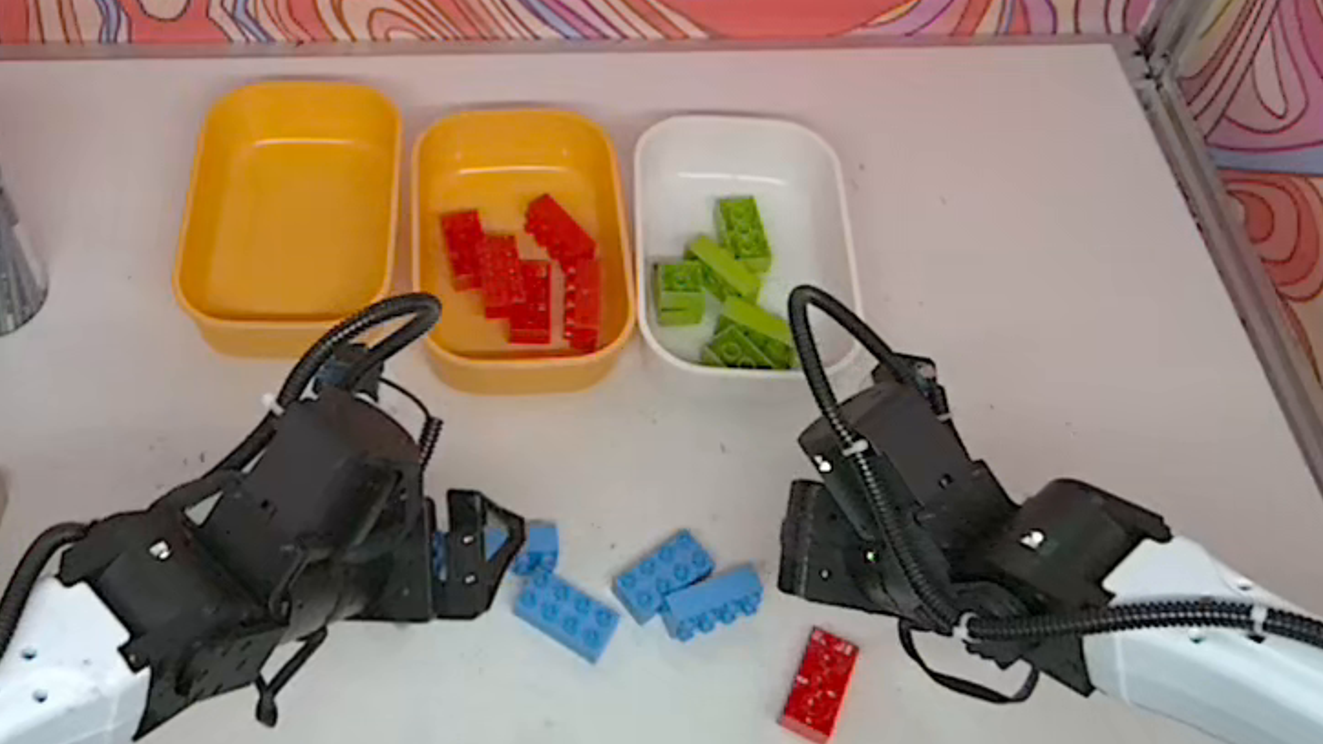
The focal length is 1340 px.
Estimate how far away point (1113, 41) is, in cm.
128.6
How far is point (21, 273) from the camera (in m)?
1.030
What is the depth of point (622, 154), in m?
1.080
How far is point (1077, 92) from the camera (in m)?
1.262
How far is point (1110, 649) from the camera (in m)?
0.560
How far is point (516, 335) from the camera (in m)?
1.026
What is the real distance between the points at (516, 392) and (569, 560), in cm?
13.5
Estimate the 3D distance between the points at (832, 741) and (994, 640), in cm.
28.3
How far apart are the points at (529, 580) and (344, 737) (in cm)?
15.5
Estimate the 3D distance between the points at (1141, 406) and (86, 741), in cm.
80.7
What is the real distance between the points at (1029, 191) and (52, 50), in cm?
90.0
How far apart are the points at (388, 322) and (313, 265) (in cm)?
47.8
